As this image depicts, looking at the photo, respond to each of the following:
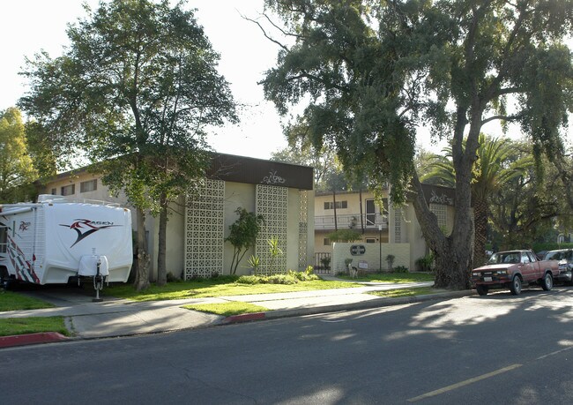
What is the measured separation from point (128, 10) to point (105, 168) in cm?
548

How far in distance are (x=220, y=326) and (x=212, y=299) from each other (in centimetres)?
400

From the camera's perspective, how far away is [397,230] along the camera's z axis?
1359 inches

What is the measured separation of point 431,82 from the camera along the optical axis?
18453 mm

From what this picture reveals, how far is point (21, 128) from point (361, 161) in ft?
70.7

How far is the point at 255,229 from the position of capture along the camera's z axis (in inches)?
934

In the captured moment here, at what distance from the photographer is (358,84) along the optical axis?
62.8 feet

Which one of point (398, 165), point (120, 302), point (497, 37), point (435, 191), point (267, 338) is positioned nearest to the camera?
point (267, 338)

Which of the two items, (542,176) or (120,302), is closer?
(120,302)

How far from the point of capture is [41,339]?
9.77m

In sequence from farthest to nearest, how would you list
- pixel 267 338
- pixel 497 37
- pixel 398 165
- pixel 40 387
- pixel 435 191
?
pixel 435 191, pixel 497 37, pixel 398 165, pixel 267 338, pixel 40 387

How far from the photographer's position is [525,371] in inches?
284

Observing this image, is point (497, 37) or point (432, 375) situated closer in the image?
point (432, 375)

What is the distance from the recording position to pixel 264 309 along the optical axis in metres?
13.9

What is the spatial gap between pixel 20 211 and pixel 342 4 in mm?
14694

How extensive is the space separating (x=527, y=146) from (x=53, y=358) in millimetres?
35089

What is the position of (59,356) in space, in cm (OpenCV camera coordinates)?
(-376, 256, 838)

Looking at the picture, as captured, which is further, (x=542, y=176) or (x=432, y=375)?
(x=542, y=176)

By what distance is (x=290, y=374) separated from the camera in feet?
23.3

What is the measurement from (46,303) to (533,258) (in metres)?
17.9

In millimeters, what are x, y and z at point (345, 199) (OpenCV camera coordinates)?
(5105, -230, 44031)

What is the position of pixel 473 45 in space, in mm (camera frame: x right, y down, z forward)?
(7965, -6672, 21500)

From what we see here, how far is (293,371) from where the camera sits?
7.24m
